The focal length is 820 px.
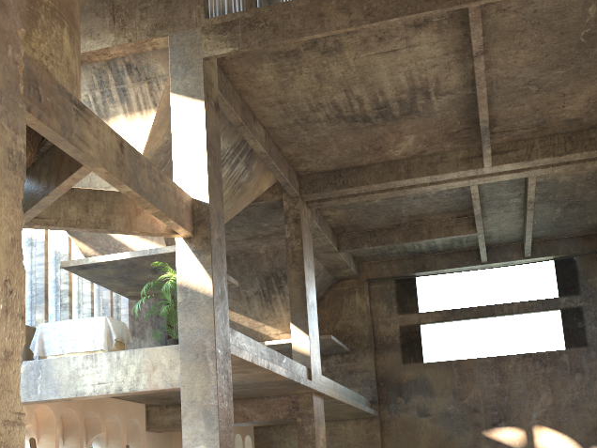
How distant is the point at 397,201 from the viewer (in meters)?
23.6

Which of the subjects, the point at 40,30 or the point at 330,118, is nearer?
the point at 40,30

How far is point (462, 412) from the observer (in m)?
27.6

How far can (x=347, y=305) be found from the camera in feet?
96.3

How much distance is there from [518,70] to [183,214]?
7.69m

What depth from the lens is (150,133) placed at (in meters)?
15.6

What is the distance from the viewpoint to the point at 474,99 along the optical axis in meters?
17.8

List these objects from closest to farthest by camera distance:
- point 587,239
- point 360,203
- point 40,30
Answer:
point 40,30
point 360,203
point 587,239

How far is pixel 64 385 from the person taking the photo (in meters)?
13.6

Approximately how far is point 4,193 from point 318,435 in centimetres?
1423

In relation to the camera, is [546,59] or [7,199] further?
[546,59]

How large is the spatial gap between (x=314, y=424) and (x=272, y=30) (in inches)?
374

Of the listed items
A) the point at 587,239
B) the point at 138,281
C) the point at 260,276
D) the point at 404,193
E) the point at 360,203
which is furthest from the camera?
the point at 587,239

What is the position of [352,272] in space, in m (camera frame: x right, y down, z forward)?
(1.87, 1.71, 28.72)

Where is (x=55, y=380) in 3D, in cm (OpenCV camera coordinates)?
(-411, 264, 1366)

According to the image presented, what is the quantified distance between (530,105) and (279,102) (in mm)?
5466

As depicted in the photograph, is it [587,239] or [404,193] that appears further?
[587,239]

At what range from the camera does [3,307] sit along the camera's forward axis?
6.29 meters

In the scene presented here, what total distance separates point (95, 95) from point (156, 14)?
6.33ft

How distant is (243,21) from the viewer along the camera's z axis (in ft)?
46.7

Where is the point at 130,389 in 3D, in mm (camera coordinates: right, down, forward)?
(-2754, 2707, 13278)

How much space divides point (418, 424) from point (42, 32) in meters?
21.5

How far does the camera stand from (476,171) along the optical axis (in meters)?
20.2
